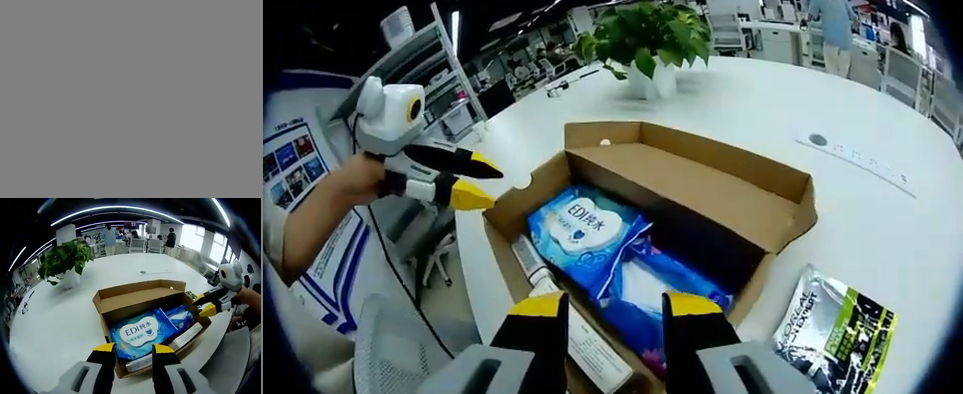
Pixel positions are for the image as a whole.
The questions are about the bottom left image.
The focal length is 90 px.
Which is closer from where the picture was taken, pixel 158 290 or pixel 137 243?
pixel 158 290

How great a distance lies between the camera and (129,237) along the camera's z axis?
2247 mm

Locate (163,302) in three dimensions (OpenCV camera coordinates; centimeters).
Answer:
(9.3, -0.6, 26.4)

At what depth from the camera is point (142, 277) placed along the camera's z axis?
51.0 cm

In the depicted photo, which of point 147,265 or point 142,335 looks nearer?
point 142,335

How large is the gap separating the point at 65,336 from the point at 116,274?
1.466 ft

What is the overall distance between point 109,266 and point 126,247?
7.807ft

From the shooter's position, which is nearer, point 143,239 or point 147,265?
point 147,265

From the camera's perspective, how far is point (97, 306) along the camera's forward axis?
0.201 m

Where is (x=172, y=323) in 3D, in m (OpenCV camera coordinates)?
(0.110, 0.054, 0.231)

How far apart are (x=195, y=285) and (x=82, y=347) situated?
2.407ft

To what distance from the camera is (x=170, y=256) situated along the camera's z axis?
3.023 metres

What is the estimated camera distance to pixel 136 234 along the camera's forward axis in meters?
2.013

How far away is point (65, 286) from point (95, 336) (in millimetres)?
410

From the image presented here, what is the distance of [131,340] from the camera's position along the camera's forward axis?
208 mm

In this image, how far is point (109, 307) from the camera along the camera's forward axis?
0.229 m

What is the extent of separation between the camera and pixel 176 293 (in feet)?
0.876
